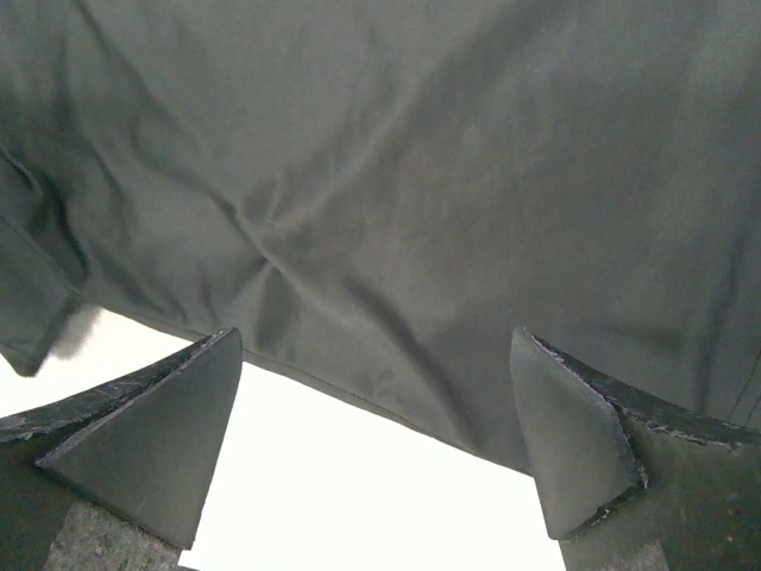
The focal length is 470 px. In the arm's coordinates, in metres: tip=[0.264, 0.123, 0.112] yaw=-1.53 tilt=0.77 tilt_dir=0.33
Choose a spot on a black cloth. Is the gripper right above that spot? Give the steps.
Black cloth: at (371, 184)
Going straight down, the gripper lands at: (434, 291)
Offset right in the picture: about -0.034 m
Offset up in the picture: about 0.055 m
Picture right, in the arm's axes = (cos(yaw), sin(yaw)) = (cos(-1.53), sin(-1.53)) = (0.041, -0.999)
Picture up, in the arm's axes = (-sin(yaw), cos(yaw)) = (0.999, 0.041)
Move = offset right * picture right + offset up * picture up = -0.034 * (0.041, -0.999) + 0.055 * (0.999, 0.041) = (0.054, 0.036) m
Target = tip + move = (0.264, 0.123) + (0.054, 0.036) = (0.318, 0.159) m
Distance to move = sqrt(0.054^2 + 0.036^2) = 0.065 m
Lined up (within 0.02 m)? 0.065 >= 0.02, so no
